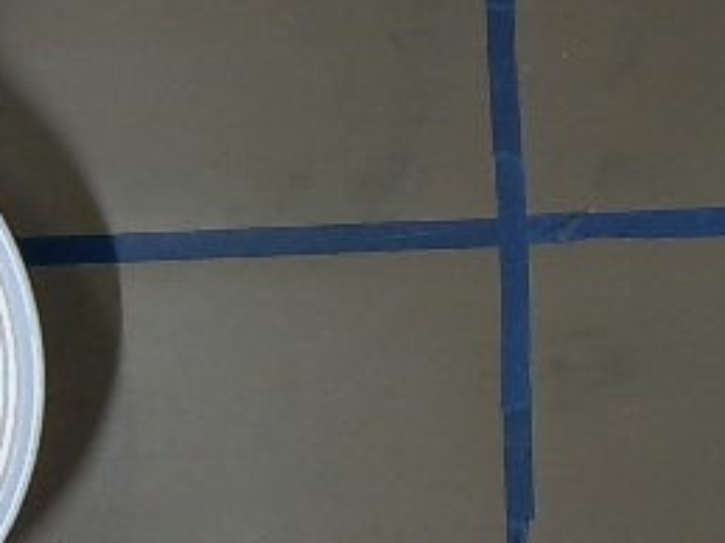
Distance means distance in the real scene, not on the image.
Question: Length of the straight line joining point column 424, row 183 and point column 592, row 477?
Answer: 12 cm

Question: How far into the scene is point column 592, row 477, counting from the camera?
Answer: 47 cm

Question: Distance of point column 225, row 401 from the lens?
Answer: 47 cm

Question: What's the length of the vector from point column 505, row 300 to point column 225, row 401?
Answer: 10 cm

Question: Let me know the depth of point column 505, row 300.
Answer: 46 cm

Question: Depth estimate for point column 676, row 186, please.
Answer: 44 cm

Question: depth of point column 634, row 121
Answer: 44 cm

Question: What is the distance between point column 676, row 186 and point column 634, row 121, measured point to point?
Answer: 3 cm

